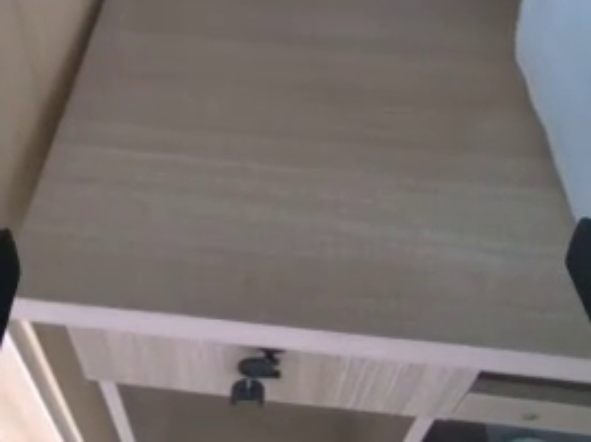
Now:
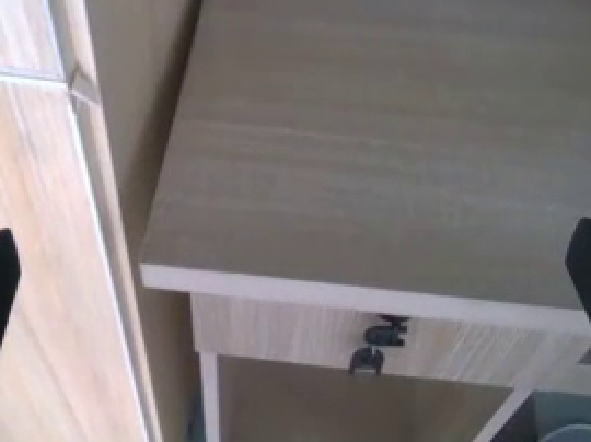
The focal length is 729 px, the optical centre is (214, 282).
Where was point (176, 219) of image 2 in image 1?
[42, 251]
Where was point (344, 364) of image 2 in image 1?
[228, 393]
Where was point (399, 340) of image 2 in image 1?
[275, 371]
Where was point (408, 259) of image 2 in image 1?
[278, 291]
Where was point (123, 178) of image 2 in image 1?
[1, 205]
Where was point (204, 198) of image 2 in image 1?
[75, 227]
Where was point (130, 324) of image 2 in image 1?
[30, 352]
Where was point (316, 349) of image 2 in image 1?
[203, 378]
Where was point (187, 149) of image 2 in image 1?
[63, 177]
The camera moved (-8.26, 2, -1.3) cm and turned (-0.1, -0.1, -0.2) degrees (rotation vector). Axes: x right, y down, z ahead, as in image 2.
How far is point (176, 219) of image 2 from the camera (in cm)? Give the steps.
Same point in image 1: (42, 251)
Lens distortion: small
Corrected for the turn = (42, 251) rotated by (0.1, 0.1, 0.2) degrees = (43, 249)
Parallax in x = 43 - 176 = -133 px
Pixels from centre = 43 - 214 = -171 px
Depth = (focal length * move right - pixels from centre * move ahead) / parallax = (729 * (-8.26) - (-171) * (-1.3)) / (-133) = (-6021.54 - 222.3) / (-133) = -6243.84 / (-133) = 46.9 cm
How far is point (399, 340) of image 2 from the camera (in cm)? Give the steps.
Same point in image 1: (275, 371)
Lens distortion: small
Corrected for the turn = (275, 371) rotated by (0.1, 0.1, 0.2) degrees = (276, 370)
Parallax in x = 276 - 399 = -123 px
Pixels from centre = 276 - 214 = 62 px
Depth = (focal length * move right - pixels from centre * move ahead) / parallax = (729 * (-8.26) - 62 * (-1.3)) / (-123) = (-6021.54 - (-80.6)) / (-123) = -5940.94 / (-123) = 48.3 cm
